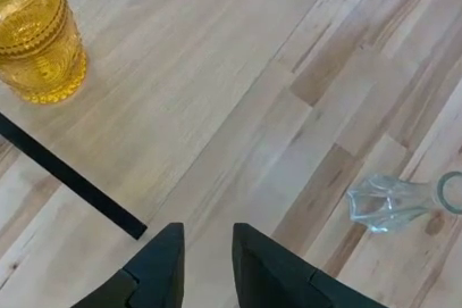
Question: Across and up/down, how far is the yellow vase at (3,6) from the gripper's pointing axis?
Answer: 9.8 centimetres to the left; 7.3 centimetres up.

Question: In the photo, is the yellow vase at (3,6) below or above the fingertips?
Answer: Above.

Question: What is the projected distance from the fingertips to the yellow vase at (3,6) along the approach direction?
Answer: 10.3 centimetres forward.

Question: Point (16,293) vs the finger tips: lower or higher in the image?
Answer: Lower.

